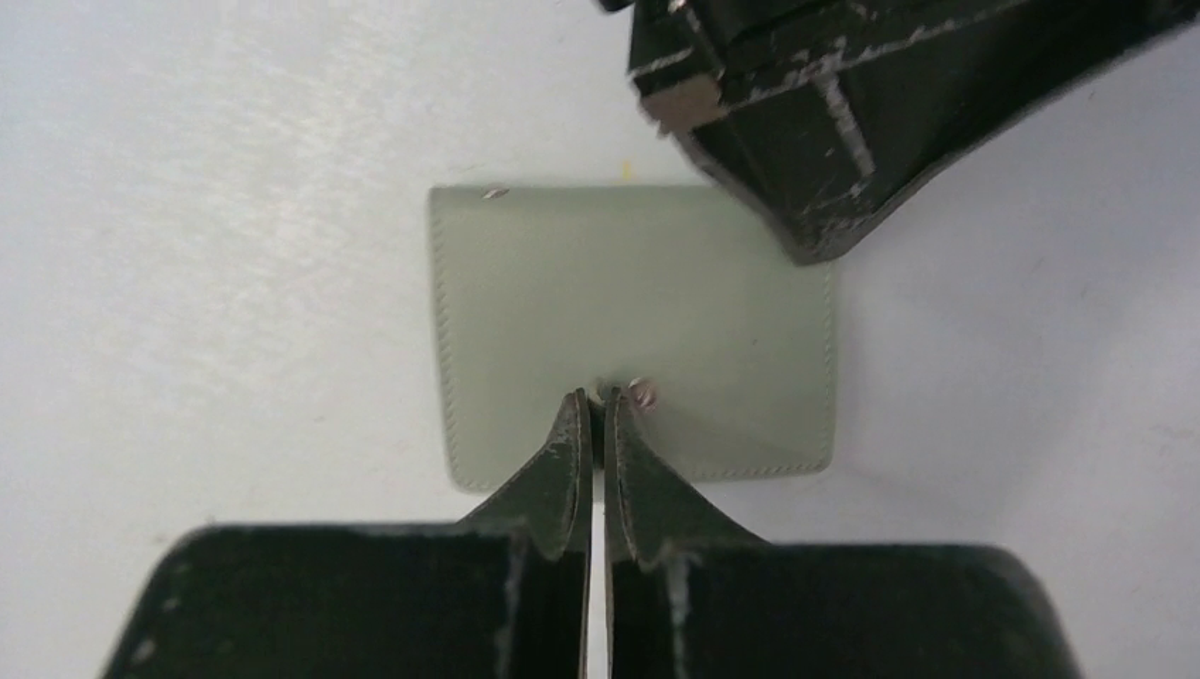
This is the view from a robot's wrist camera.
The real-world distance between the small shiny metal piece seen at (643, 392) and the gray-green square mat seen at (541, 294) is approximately 3.8 centimetres.
